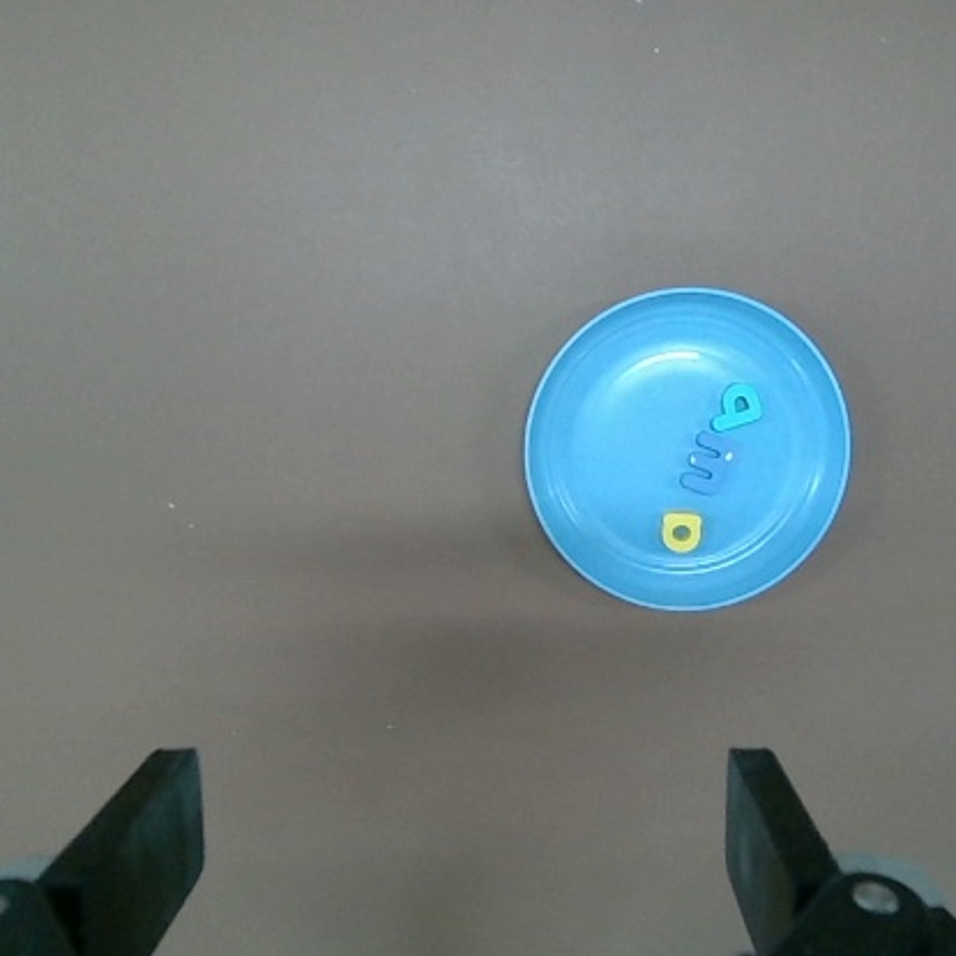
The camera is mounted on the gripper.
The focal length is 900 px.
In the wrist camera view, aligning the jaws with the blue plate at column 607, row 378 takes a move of 6.1 cm to the right and 6.0 cm up.
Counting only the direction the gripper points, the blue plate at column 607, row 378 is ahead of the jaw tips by 39.3 cm.
